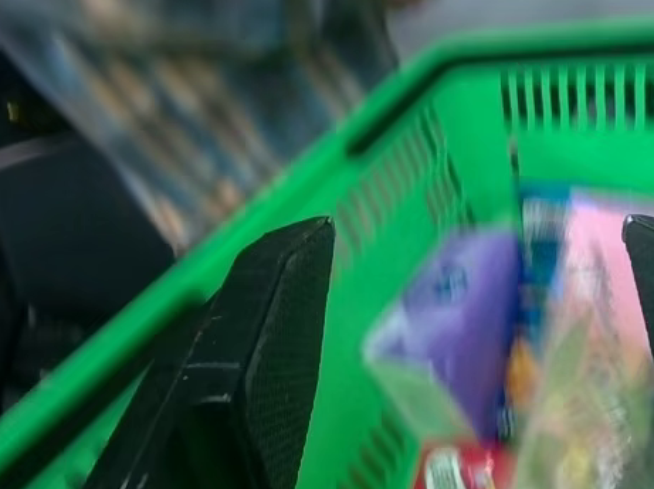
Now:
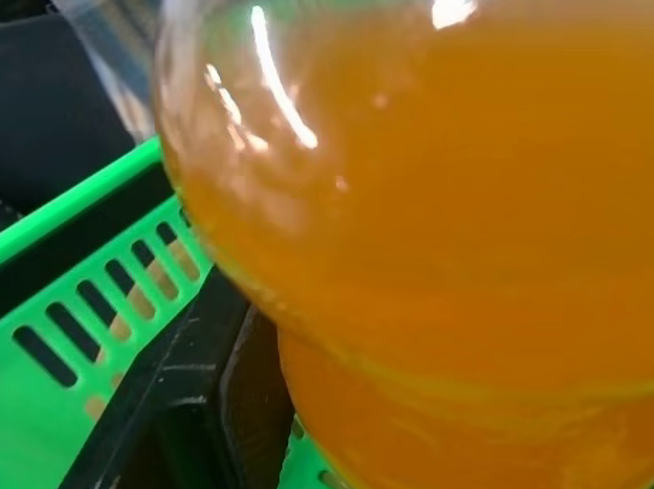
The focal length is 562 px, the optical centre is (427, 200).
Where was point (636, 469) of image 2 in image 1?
out of view
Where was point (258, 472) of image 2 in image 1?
on the gripper
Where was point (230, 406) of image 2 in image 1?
on the gripper
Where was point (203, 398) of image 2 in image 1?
on the gripper
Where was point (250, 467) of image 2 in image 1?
on the gripper
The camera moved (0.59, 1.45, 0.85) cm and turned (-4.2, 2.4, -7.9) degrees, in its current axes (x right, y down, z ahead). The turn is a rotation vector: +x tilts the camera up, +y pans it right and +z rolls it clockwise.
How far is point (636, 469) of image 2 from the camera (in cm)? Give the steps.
Same point in image 1: out of view, so can't triangulate
Estimated depth: about 7.2 cm
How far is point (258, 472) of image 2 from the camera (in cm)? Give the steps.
Same point in image 1: it moves with the camera, so can't triangulate
Estimated depth: about 6.8 cm
